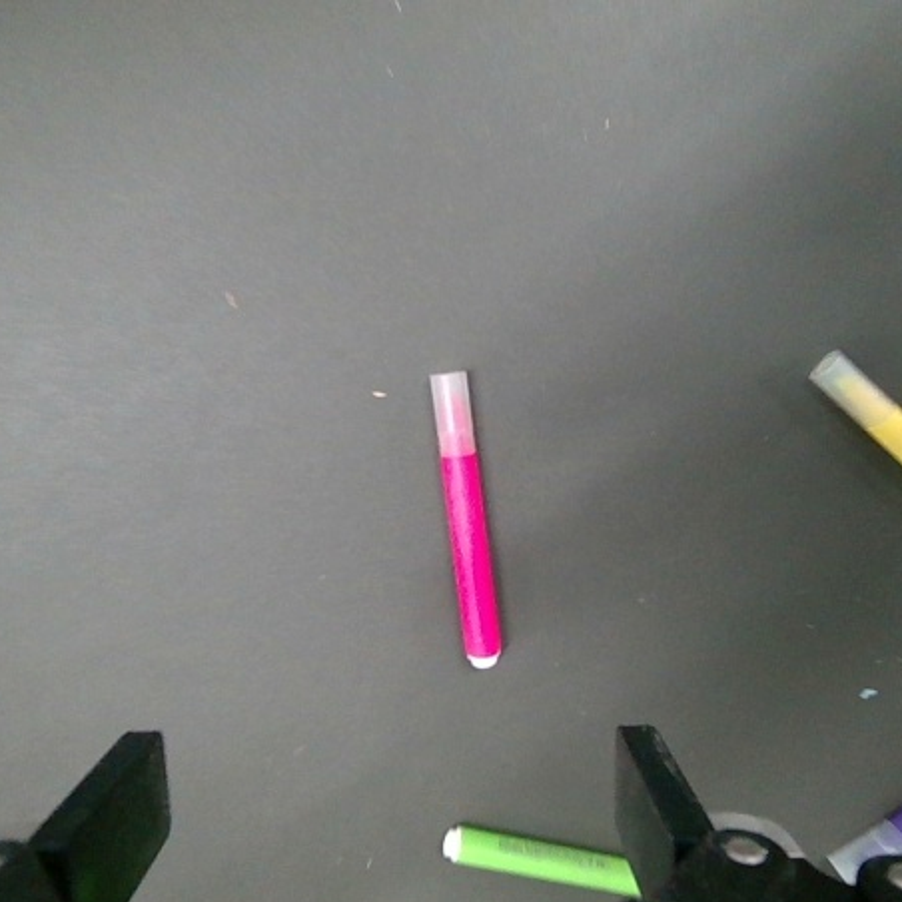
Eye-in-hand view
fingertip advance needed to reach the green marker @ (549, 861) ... 193 millimetres.
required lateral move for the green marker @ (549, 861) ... Right.
